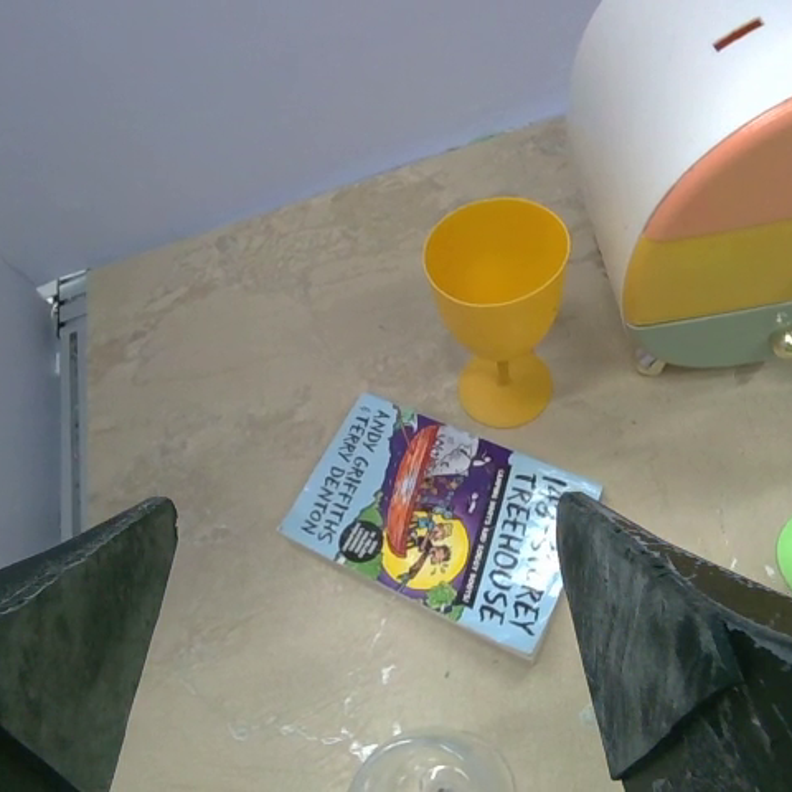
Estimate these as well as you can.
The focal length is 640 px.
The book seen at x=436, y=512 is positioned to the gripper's right.
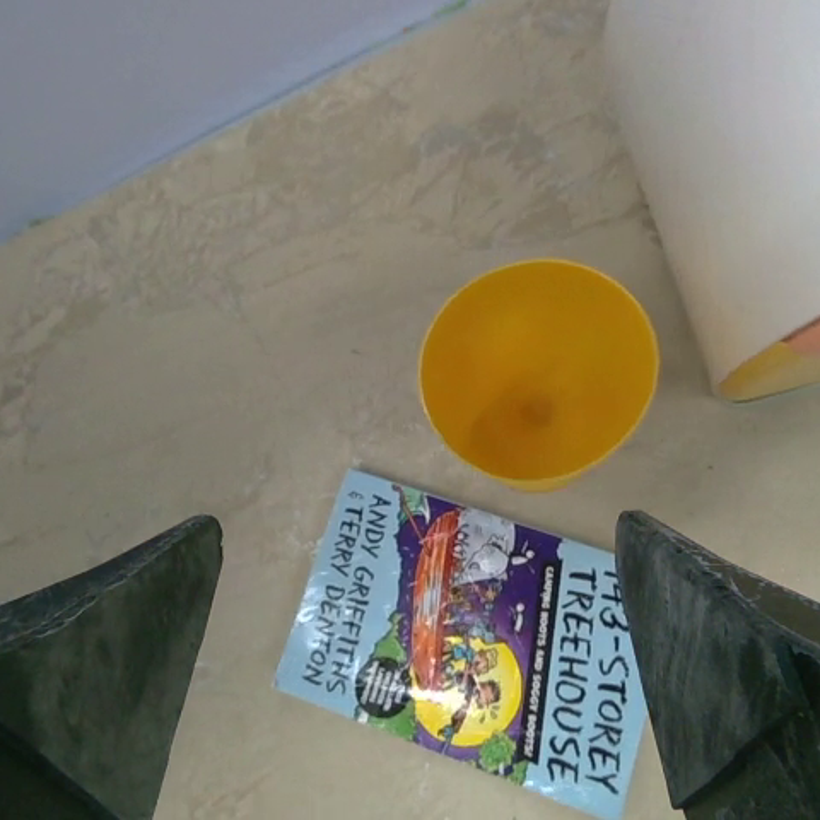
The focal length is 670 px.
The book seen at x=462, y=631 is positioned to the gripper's right.
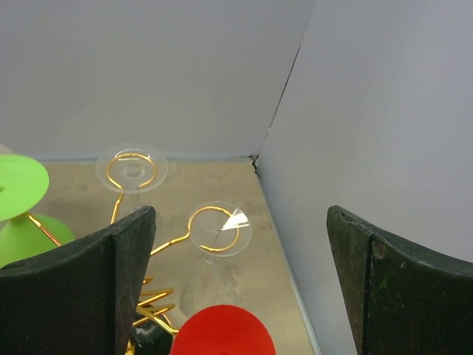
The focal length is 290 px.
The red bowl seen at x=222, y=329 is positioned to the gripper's left.
